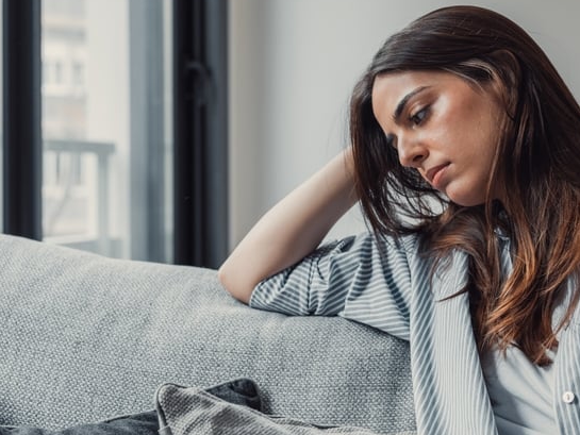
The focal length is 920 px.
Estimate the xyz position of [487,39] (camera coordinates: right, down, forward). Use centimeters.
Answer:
(25, -23, 116)

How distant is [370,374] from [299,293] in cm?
17

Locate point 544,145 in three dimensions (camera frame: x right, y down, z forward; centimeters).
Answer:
(32, -9, 115)

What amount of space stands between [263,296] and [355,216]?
69.9 inches

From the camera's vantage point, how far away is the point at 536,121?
115 cm

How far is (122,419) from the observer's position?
1.06 meters

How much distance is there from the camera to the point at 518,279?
1122 mm

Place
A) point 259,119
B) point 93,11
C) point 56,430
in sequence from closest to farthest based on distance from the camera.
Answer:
point 56,430 < point 93,11 < point 259,119

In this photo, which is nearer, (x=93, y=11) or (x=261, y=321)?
(x=261, y=321)

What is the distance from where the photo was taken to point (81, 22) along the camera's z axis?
2.37 metres

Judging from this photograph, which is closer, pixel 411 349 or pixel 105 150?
pixel 411 349

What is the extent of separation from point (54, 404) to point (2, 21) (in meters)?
0.92

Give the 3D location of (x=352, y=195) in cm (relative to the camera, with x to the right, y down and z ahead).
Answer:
(9, -3, 138)

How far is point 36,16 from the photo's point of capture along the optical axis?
1.88 meters

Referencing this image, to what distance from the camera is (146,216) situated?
106 inches

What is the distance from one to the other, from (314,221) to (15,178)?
31.1 inches

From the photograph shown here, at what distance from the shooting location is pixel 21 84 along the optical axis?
6.13 ft

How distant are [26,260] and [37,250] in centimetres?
3

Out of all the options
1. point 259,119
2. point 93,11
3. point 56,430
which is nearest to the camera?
point 56,430

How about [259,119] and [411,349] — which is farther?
[259,119]

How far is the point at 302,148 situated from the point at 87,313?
1972 mm

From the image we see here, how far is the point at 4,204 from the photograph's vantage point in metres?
1.85

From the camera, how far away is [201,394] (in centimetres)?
96
